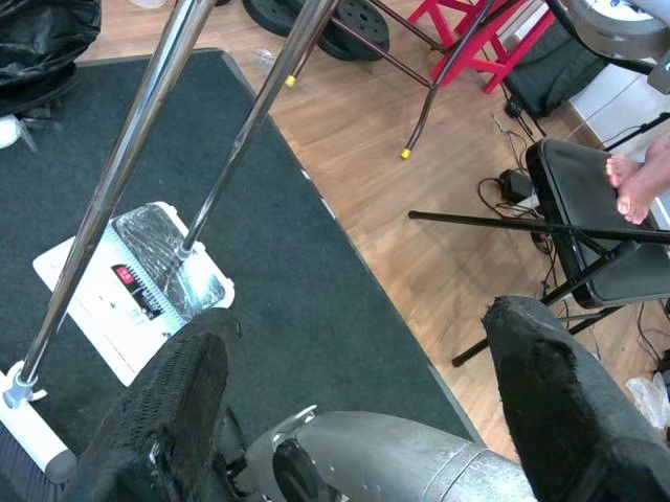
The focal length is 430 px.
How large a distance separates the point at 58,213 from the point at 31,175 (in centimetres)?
8.0

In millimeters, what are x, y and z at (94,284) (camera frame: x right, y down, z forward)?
(-404, 58, 695)

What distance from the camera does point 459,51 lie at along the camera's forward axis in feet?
3.92

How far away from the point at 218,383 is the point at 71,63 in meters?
0.86

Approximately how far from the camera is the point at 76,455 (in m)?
0.60

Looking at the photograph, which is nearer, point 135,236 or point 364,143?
point 135,236

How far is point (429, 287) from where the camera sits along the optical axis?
1.09 m

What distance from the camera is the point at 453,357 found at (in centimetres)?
104.1

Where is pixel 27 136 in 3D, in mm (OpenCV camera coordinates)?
(-538, -195, 726)

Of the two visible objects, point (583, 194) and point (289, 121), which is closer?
point (583, 194)

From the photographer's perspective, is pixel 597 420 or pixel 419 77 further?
pixel 419 77

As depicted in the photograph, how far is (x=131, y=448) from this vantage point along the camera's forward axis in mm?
61

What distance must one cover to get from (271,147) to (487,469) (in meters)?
0.83

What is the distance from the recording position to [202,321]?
0.10m

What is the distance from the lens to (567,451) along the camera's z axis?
7.0 cm

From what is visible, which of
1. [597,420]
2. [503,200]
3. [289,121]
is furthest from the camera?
[503,200]

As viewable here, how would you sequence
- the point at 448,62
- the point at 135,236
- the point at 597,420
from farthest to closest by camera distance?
the point at 448,62, the point at 135,236, the point at 597,420

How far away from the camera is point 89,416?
2.060ft

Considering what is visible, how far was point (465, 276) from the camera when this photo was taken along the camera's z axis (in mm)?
1171

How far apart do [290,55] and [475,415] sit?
0.90 metres

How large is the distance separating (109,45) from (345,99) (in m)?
0.59

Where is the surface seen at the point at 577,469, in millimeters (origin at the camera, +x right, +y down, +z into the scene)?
(38, 35, 67)

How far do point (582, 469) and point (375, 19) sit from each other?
54.94 inches
